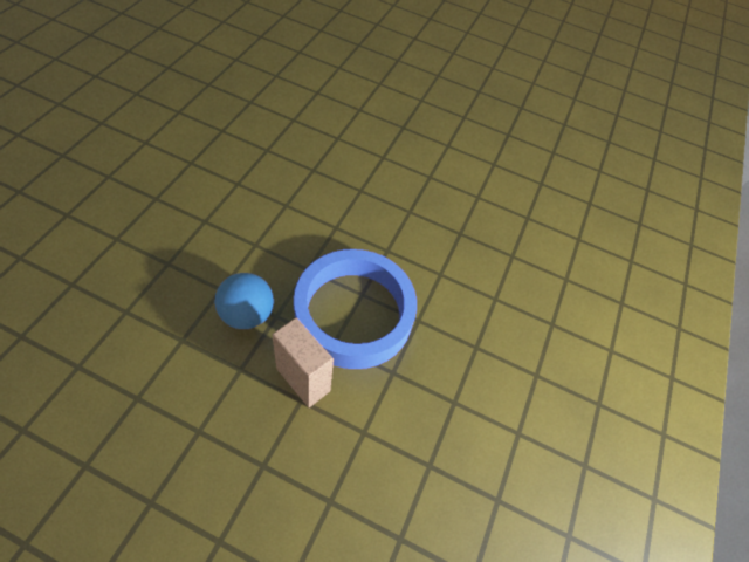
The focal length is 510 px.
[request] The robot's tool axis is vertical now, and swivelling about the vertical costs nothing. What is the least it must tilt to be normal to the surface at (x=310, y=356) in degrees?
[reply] roughly 0°
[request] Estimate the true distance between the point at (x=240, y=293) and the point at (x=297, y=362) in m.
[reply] roughly 0.08 meters
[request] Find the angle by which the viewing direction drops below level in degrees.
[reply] roughly 57°
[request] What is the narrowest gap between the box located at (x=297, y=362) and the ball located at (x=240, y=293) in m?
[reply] roughly 0.03 meters
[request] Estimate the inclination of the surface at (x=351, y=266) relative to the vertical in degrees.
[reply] roughly 0°
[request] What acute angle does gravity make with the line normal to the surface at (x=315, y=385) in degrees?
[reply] roughly 90°
